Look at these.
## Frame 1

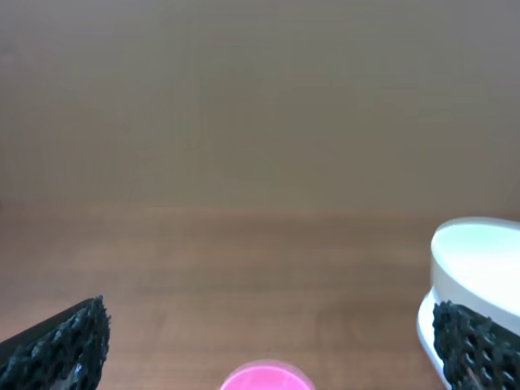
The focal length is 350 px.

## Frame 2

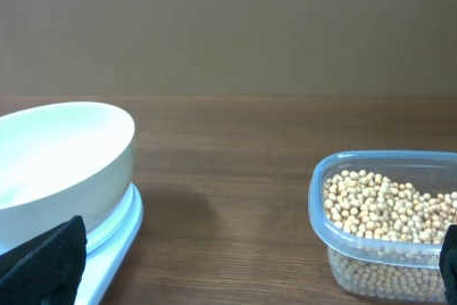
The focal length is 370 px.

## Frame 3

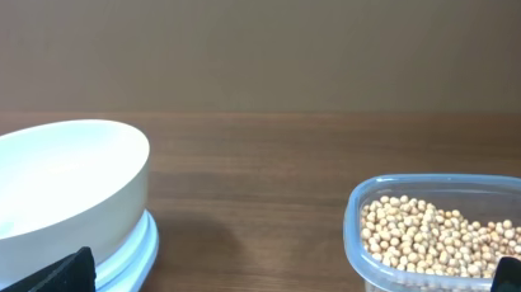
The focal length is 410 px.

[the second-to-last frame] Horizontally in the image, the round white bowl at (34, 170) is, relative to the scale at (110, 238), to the left.
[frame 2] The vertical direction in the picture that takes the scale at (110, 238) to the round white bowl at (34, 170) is up.
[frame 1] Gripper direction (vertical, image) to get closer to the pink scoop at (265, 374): down.
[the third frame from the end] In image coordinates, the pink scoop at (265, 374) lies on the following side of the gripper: left.
